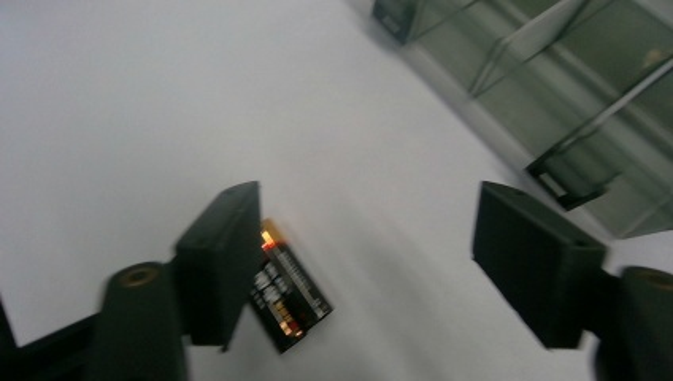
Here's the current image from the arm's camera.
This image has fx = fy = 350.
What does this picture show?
A black two-fingered gripper is over a pale surface with a black and copper battery near its left finger and a clear, divided container at the top right.

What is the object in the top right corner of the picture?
A clear, divided container

Can you tell how far the battery located at (288, 296) is from the camera? A rough figure will do.
14 cm

What is the distance between the surface at (453, 165) and the battery located at (288, 296), measured point to point? A rough figure will do.
10 cm

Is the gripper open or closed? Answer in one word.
Open

